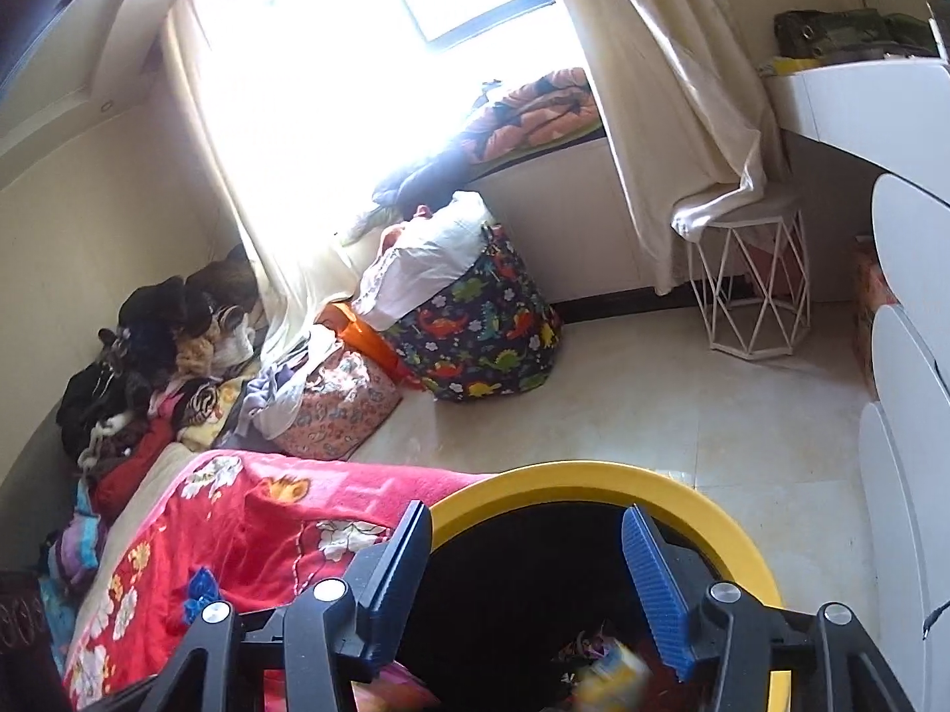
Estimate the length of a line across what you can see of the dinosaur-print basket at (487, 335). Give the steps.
Real span: about 49.4 cm
Edges: (430, 390), (533, 283)
Apparent span = sqrt((533 - 430)^2 + (390 - 283)^2) = 149 px
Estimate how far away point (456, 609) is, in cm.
28.2
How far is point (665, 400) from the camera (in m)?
1.04
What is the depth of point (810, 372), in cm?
87.1
